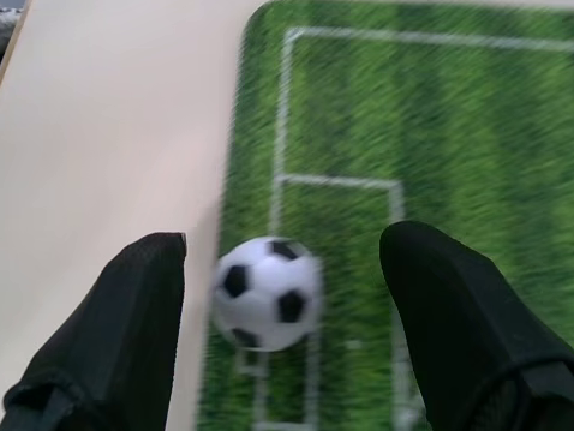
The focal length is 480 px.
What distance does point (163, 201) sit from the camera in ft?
0.411

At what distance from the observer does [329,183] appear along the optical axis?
126 millimetres

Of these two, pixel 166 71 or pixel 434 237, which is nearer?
pixel 434 237

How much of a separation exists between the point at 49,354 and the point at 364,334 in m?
0.070

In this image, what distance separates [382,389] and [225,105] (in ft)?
0.284

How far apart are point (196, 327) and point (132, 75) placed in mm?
77

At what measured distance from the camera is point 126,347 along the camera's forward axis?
63 mm

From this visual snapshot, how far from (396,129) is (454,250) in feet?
0.184

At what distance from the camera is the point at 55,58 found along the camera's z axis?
5.46 inches

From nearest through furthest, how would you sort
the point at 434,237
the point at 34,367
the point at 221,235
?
the point at 34,367 → the point at 434,237 → the point at 221,235

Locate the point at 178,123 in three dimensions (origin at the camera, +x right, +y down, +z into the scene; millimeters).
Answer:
(-31, -26, 133)

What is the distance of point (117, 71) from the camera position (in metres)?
0.138

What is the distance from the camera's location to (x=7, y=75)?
0.134 metres

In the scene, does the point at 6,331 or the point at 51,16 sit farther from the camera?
the point at 51,16

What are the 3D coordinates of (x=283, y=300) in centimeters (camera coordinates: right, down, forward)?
(-0.1, 1.7, 9.4)

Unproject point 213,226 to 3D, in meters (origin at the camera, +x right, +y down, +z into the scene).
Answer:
(-0.019, 0.003, 0.123)

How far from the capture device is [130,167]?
128 millimetres

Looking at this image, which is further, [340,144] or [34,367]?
[340,144]

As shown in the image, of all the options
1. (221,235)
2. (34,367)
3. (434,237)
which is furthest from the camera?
(221,235)

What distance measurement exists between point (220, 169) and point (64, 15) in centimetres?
7.5

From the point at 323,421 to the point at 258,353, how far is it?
0.020m

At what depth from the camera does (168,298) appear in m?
0.093

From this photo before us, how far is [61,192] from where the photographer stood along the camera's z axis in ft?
0.406
